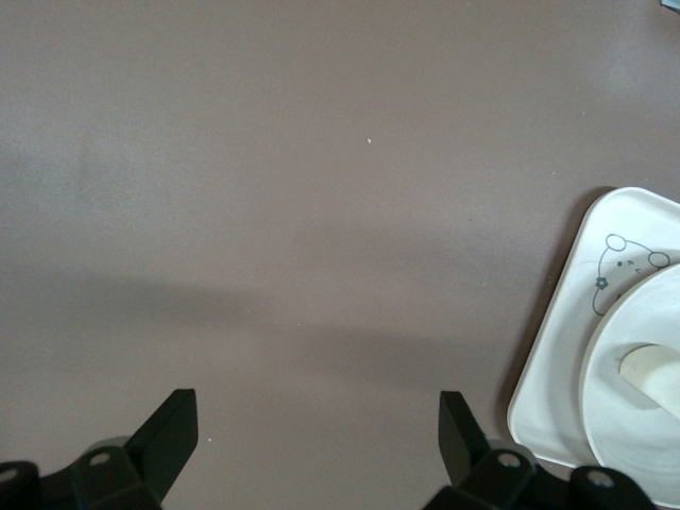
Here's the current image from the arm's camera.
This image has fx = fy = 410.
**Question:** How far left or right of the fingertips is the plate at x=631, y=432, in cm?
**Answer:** My estimate is 24.8 centimetres to the right.

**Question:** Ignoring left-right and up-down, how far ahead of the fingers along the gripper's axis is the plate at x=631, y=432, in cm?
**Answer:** Something like 16.5 centimetres.

